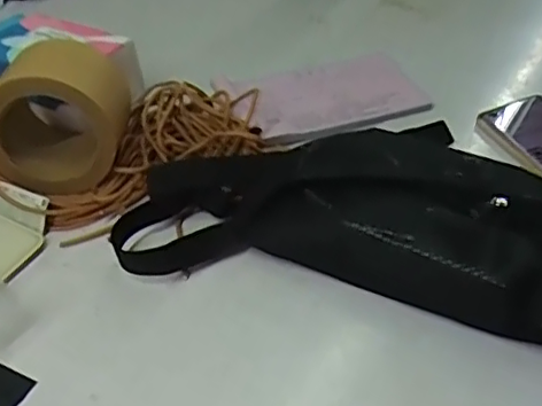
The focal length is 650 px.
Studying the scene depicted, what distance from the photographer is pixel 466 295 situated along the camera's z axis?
0.437 metres

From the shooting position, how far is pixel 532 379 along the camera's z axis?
40.8 cm

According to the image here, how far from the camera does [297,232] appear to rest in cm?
46.9

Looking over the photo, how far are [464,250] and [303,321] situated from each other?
12.1 centimetres

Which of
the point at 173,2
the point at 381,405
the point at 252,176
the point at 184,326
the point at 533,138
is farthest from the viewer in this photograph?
the point at 173,2

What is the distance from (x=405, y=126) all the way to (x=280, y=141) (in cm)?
11.9

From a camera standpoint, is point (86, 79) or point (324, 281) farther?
point (86, 79)

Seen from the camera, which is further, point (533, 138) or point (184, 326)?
point (533, 138)

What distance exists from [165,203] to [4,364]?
16.0cm

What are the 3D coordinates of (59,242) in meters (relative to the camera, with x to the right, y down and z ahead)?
(-0.164, 0.031, 0.507)

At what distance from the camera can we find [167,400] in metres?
0.409

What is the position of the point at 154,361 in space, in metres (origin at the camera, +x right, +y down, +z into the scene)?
(-0.077, 0.106, 0.430)

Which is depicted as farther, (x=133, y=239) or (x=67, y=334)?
(x=133, y=239)

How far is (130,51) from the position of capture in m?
0.612

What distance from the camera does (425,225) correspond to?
1.450ft

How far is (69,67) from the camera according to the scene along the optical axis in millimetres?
545

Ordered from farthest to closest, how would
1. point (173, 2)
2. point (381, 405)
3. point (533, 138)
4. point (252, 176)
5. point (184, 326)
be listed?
point (173, 2)
point (533, 138)
point (252, 176)
point (184, 326)
point (381, 405)

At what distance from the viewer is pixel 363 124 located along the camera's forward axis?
0.601m

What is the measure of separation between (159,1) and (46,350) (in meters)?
0.570

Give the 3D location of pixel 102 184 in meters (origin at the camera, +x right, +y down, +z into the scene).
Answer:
(-0.137, -0.015, 0.531)

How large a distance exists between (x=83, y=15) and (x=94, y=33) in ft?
0.878

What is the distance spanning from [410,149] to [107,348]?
274 millimetres

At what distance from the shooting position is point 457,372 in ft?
1.367
